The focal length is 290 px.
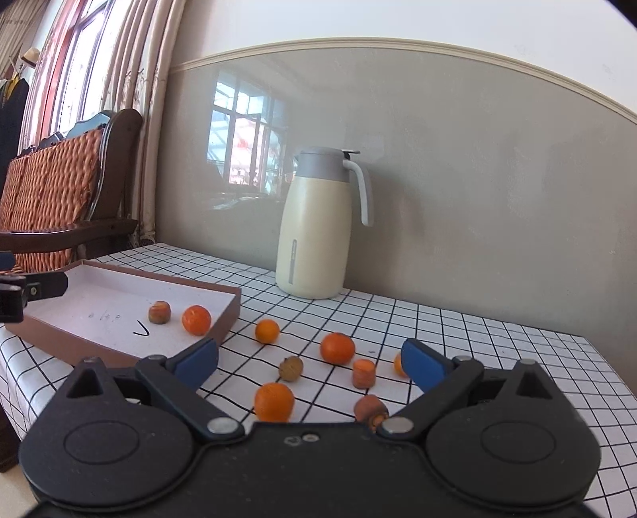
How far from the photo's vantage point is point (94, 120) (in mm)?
733

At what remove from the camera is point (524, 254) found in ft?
1.655

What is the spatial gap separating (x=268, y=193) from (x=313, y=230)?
0.235m

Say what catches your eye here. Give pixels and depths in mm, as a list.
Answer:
- small brownish fruit (291, 369): 303 mm
- checked bench (478, 331): 473 mm
- short brownish carrot chunk (159, 312): 373 mm
- cream jug (315, 239): 515 mm
- shallow brown tray (235, 303): 409 mm

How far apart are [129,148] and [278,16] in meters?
0.576

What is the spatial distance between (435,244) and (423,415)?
1.877 feet

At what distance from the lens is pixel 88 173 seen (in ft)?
2.143

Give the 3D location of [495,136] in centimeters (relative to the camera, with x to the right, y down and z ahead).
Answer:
(37.9, -27.3, 47.7)

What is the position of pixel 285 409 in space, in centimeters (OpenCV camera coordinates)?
(-2.1, 12.0, 23.5)

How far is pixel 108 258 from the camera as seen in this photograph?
1.959 feet

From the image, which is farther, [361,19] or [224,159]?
[224,159]

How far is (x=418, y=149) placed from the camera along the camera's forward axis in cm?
54.6

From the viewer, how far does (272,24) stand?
595 mm

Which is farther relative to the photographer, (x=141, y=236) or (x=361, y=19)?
(x=141, y=236)

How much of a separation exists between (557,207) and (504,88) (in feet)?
0.901

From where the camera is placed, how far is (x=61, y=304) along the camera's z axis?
35.6cm

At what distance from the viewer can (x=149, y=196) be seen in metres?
0.790

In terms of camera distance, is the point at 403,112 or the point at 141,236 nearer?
the point at 403,112
